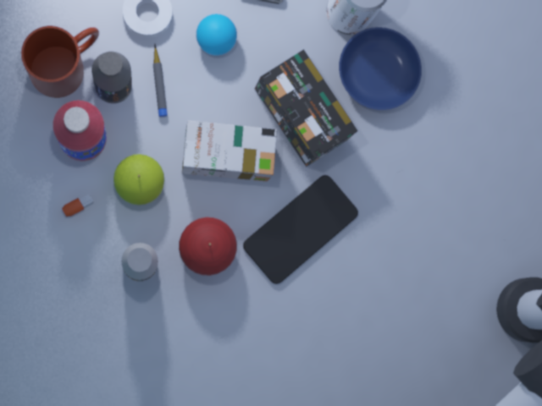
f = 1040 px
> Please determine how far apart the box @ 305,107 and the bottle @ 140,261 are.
roughly 0.30 m
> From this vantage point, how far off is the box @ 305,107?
roughly 1.38 m
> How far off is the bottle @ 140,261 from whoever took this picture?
roughly 1.29 m
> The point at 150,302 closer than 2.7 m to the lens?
yes
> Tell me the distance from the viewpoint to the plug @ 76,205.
roughly 1.39 m
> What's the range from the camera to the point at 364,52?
roughly 1.48 m
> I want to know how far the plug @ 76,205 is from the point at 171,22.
roughly 0.29 m
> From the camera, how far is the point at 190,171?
roughly 1.40 m
